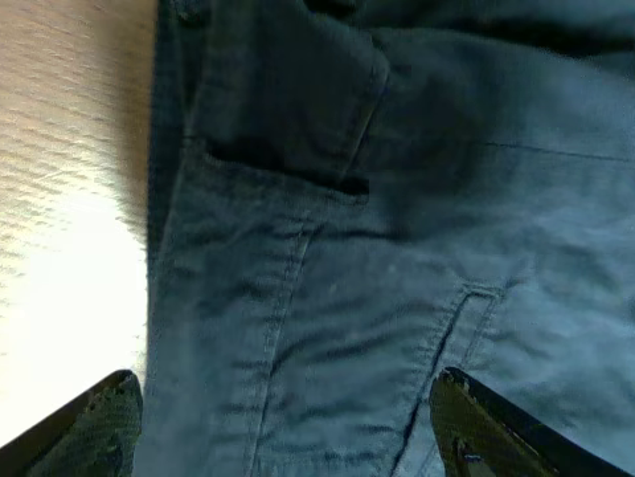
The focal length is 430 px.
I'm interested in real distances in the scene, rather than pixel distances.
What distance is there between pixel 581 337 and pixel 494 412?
174 millimetres

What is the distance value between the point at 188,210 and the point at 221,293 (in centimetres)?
3.5

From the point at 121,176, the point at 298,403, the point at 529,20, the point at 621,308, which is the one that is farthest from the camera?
the point at 621,308

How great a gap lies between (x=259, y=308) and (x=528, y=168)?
0.390 feet

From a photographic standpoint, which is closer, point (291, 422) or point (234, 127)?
point (234, 127)

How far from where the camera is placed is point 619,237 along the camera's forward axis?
7.85 inches

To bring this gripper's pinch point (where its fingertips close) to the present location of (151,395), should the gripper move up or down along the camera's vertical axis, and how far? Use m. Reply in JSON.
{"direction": "down", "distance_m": 0.027}

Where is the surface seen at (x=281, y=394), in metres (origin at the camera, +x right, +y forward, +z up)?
(-0.016, 0.182, -0.066)

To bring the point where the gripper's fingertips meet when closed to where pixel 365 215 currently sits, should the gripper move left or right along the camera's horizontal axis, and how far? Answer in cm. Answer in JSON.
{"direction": "right", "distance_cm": 2.6}

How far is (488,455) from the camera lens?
76 millimetres

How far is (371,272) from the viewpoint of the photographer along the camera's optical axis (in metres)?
0.176

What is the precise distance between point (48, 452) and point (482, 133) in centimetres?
16.3

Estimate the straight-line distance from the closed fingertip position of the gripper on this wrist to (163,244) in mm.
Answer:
76

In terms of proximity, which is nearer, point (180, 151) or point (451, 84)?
point (180, 151)

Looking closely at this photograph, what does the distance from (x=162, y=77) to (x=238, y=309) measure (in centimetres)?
8.6

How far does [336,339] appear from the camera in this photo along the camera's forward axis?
0.181 meters

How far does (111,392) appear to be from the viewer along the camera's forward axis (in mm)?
80

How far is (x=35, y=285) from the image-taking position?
138 millimetres

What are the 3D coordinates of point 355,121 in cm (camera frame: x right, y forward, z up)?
(1.3, 15.2, 4.1)

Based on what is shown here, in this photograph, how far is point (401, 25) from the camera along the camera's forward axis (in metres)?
0.150

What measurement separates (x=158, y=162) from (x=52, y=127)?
3.2 centimetres

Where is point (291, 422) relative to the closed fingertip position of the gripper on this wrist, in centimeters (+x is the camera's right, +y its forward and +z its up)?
(-0.4, 9.2, -4.6)

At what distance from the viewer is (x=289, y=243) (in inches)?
6.37

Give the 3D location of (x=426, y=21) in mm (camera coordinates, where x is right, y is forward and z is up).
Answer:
(38, 151, 75)

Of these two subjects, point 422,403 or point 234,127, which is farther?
point 422,403

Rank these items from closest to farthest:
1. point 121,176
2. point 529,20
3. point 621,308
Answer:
point 121,176 → point 529,20 → point 621,308

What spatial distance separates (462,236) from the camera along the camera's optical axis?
0.585 ft
